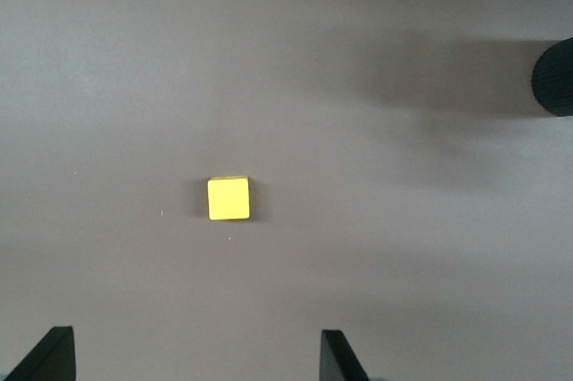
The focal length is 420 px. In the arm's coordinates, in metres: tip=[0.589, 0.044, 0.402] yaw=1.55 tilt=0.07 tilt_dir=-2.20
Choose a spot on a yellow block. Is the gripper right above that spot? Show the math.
Yellow block: at (228, 192)
Where the gripper would land: (234, 214)
Offset right in the picture ≈ -0.007 m
Offset up in the picture ≈ 0.027 m
Picture right, in the arm's axes = (cos(yaw), sin(yaw)) = (cos(1.55), sin(1.55)) = (0.021, 1.000)
Picture up, in the arm's axes = (-sin(yaw), cos(yaw)) = (-1.000, 0.021)
Move = offset right · picture right + offset up · picture up = -0.007 · (0.021, 1.000) + 0.027 · (-1.000, 0.021) = (-0.027, -0.006) m
New position = tip + move = (0.589, 0.044) + (-0.027, -0.006) = (0.562, 0.038) m
Distance to move = √((-0.027)² + (-0.006)²) = 0.028 m
Lined up (within 0.02 m)? 0.028 ≥ 0.02, so no
